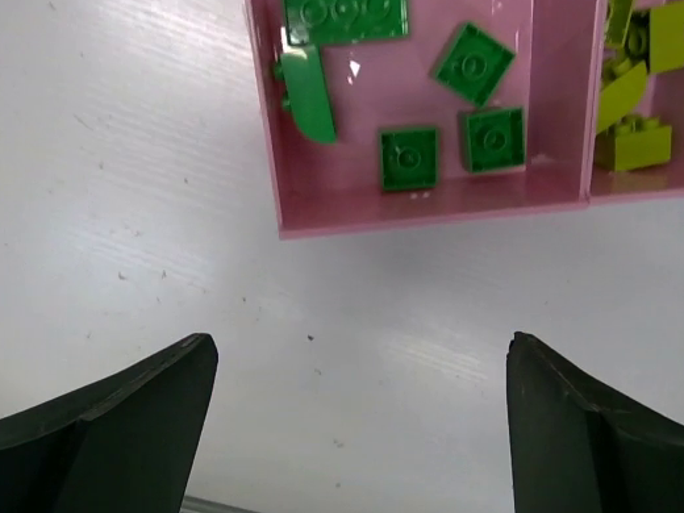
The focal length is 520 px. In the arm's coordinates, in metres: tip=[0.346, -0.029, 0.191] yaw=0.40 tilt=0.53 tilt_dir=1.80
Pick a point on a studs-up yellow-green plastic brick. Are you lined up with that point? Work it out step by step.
Studs-up yellow-green plastic brick: pixel (658, 34)
Spot straight below the gripper: (324, 216)
Error right in the image ≈ 0.167 m
Error up in the image ≈ 0.101 m
Image right, in the arm's axes = (cos(yaw), sin(yaw)) = (cos(0.40), sin(0.40)) = (0.921, 0.389)
Image up, in the arm's axes = (-sin(yaw), cos(yaw)) = (-0.389, 0.921)
Move = error right * image right + error up * image up = 0.167 * (0.921, 0.389) + 0.101 * (-0.389, 0.921) = (0.115, 0.158) m
Goal = tip + move = (0.346, -0.029) + (0.115, 0.158) = (0.461, 0.129) m
Length of the move = sqrt(0.115^2 + 0.158^2) = 0.195 m
Lined up (within 0.02 m)? 0.195 >= 0.02, so no
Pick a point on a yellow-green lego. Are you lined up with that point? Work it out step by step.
Yellow-green lego: pixel (622, 78)
Spot straight below the gripper: (324, 216)
Error right in the image ≈ 0.152 m
Error up in the image ≈ 0.080 m
Image right, in the arm's axes = (cos(yaw), sin(yaw)) = (cos(0.40), sin(0.40)) = (0.921, 0.389)
Image up, in the arm's axes = (-sin(yaw), cos(yaw)) = (-0.389, 0.921)
Move = error right * image right + error up * image up = 0.152 * (0.921, 0.389) + 0.080 * (-0.389, 0.921) = (0.109, 0.133) m
Goal = tip + move = (0.346, -0.029) + (0.109, 0.133) = (0.455, 0.104) m
Length of the move = sqrt(0.109^2 + 0.133^2) = 0.172 m
Lined up (within 0.02 m)? 0.172 >= 0.02, so no
